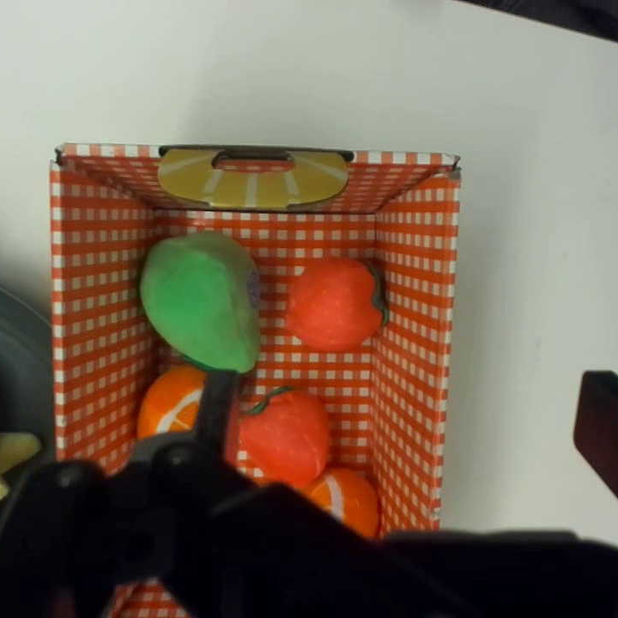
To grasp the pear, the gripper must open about 2.4 in.
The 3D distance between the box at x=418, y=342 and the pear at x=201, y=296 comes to 4.4 in.
